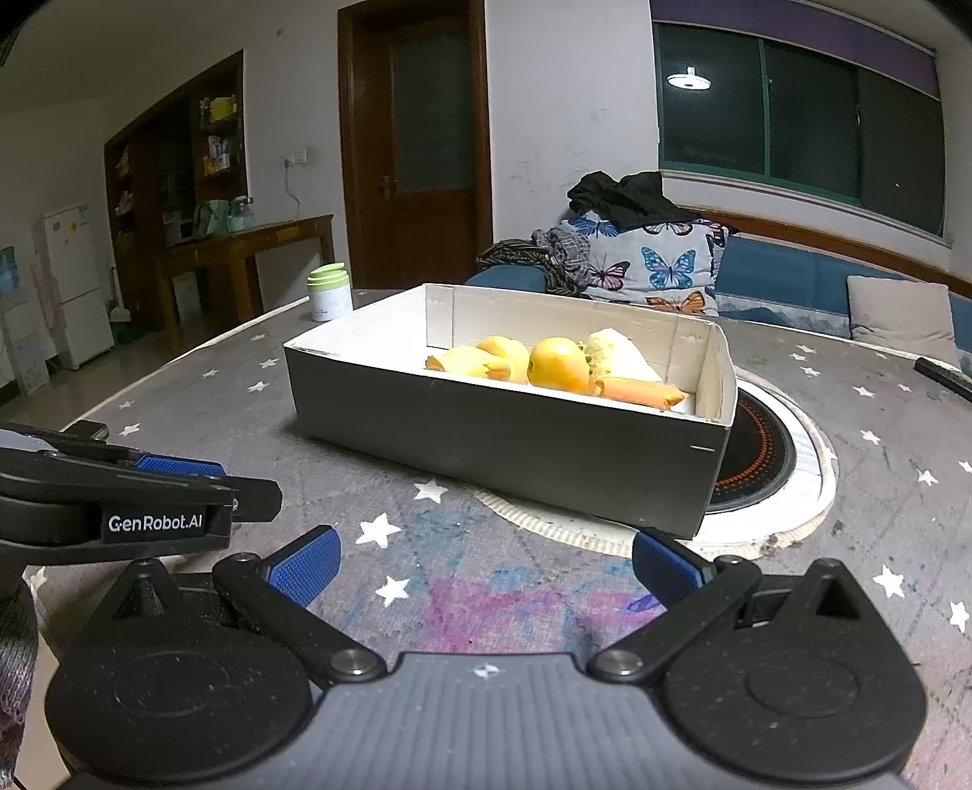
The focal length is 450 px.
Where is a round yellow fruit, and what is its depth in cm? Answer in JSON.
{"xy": [558, 363], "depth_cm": 26.7}
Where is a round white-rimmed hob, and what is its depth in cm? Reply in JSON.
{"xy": [783, 480], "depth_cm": 26.4}
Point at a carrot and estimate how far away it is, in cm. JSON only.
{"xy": [637, 390], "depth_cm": 24.8}
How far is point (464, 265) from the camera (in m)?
2.425
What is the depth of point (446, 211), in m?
2.325
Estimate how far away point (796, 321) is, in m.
1.562
